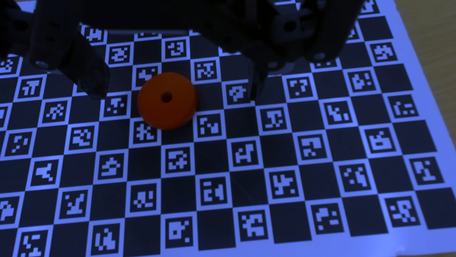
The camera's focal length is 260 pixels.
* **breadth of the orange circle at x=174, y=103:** 3.7 centimetres
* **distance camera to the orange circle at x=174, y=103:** 15.8 centimetres
